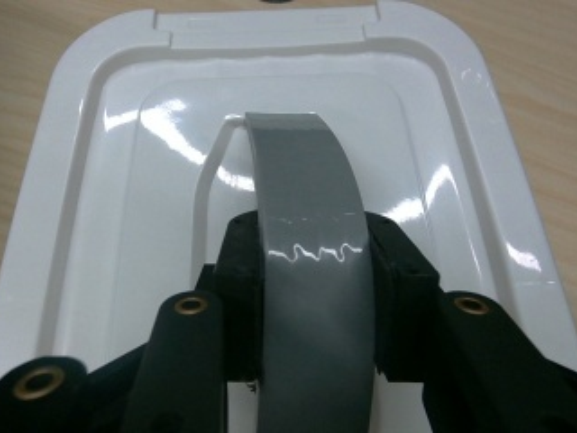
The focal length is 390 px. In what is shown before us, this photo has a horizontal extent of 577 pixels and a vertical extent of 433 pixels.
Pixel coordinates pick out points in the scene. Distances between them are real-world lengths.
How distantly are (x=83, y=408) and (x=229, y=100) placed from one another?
121 mm

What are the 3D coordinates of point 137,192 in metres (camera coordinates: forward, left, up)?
(0.130, 0.051, 0.008)

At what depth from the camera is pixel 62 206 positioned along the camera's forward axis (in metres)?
0.117

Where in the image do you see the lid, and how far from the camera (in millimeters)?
(118,181), 133 millimeters

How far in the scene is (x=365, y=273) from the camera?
0.253 ft

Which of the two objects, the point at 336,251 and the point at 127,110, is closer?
the point at 336,251

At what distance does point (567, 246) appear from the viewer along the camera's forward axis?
207 millimetres

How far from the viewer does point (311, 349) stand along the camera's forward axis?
0.236 ft

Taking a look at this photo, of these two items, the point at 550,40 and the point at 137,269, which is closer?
the point at 137,269

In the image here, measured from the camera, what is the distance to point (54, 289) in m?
0.108

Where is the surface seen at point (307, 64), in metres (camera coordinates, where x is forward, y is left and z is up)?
(0.163, -0.008, 0.063)

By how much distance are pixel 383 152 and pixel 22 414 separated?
0.122m

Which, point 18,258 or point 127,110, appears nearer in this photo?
point 18,258

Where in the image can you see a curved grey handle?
(303, 170)

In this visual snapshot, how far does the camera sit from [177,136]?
14.2 centimetres

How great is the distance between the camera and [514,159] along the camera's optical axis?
13.2 centimetres

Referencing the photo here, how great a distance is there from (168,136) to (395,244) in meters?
0.097

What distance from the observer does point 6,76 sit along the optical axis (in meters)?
0.228
